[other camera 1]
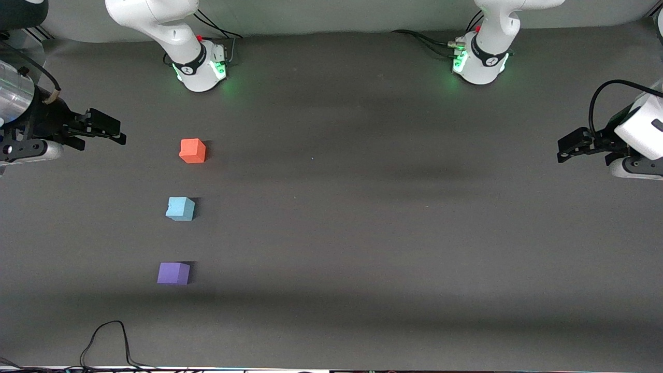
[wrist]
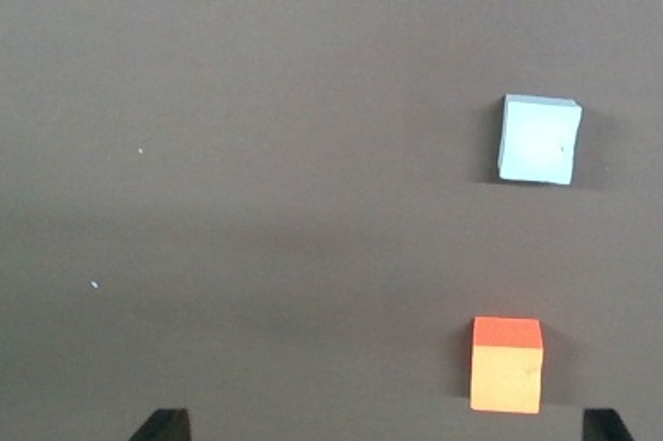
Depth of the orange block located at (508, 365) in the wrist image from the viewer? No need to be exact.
576 mm.
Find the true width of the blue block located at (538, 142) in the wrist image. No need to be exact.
63 mm.
